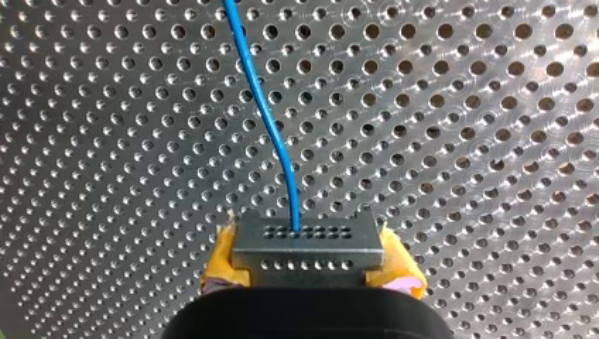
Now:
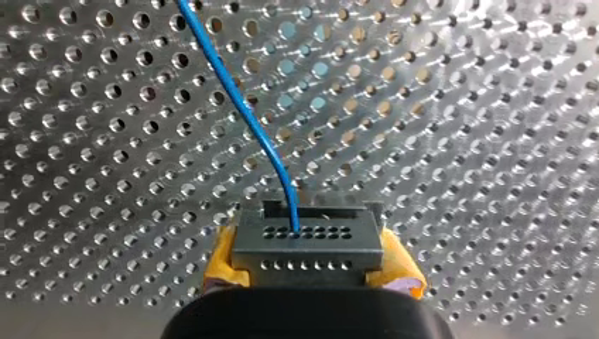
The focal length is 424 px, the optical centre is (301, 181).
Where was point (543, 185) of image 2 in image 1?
out of view
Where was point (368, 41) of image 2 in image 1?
out of view
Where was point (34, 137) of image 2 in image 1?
out of view
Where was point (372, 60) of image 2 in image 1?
out of view
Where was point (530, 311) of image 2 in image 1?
out of view
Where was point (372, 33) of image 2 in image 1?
out of view
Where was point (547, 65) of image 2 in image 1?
out of view
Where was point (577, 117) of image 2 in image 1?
out of view
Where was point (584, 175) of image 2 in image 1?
out of view
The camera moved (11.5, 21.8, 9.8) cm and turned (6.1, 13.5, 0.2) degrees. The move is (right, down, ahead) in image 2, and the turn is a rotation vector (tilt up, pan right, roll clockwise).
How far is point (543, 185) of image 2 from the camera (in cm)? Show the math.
In image 1: out of view, so can't triangulate
Depth ~ 27.6 cm
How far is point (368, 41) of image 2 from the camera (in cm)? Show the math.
In image 1: out of view, so can't triangulate
Depth ~ 24.2 cm
